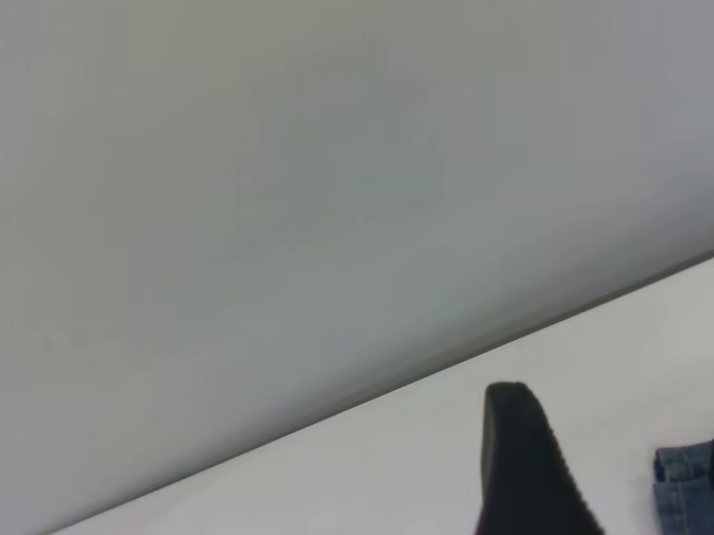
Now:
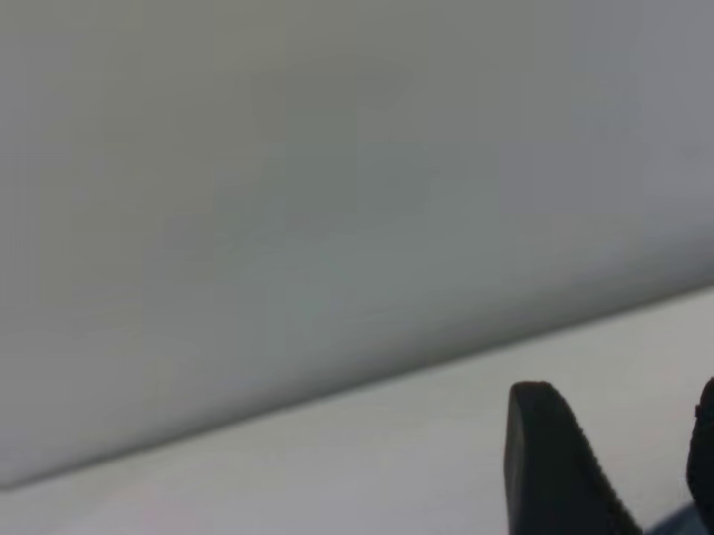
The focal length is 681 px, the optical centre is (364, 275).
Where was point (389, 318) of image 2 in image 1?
[408, 307]
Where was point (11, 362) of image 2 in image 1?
[5, 417]
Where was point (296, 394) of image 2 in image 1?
[321, 402]
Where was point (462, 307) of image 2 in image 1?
[488, 283]
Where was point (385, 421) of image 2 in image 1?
[420, 423]
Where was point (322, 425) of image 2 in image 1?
[353, 435]
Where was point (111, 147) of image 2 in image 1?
[51, 170]
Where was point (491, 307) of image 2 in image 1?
[521, 278]
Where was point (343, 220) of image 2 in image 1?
[334, 209]
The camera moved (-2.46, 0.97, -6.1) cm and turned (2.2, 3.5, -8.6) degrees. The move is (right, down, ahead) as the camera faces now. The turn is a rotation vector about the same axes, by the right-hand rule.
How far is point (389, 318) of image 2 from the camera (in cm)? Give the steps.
Match in image 1: (408, 307)
Lens distortion: small
Corrected for the turn = (408, 307) rotated by (-2.2, -3.5, 8.6) degrees = (359, 336)
Disparity in x = 359 − 389 = -30 px
Pixels from centre = 359 − 364 = -5 px
Depth = (focal length × move right − pixels from centre × move ahead) / disparity = (681 × (-2.46) − (-5) × (-6.1)) / (-30) = (-1675.26 − 30.5) / (-30) = -1705.76 / (-30) = 56.9 cm
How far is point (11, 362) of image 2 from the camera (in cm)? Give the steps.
Match in image 1: (5, 417)
Lens distortion: small
Corrected for the turn = (5, 417) rotated by (-2.2, -3.5, 8.6) degrees = (-73, 389)
Disparity in x = -73 − 11 = -84 px
Pixels from centre = -73 − 364 = -437 px
Depth = (focal length × move right − pixels from centre × move ahead) / disparity = (681 × (-2.46) − (-437) × (-6.1)) / (-84) = (-1675.26 − 2665.7) / (-84) = -4340.96 / (-84) = 51.7 cm
